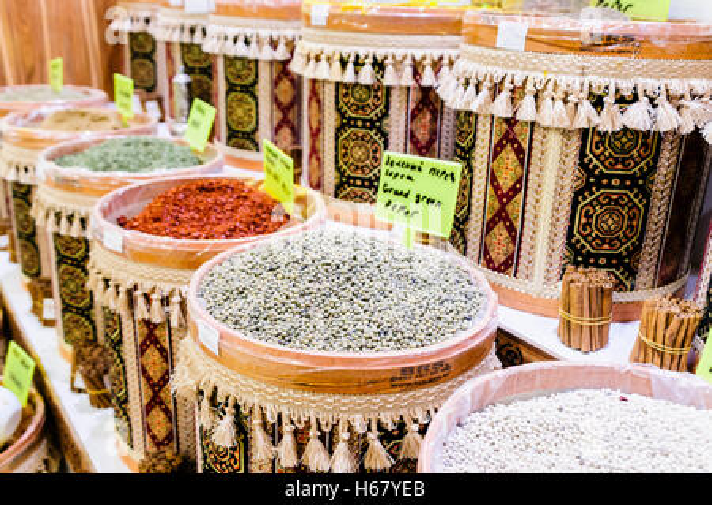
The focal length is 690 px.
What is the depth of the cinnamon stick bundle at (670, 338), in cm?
111.7
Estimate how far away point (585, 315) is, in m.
1.238
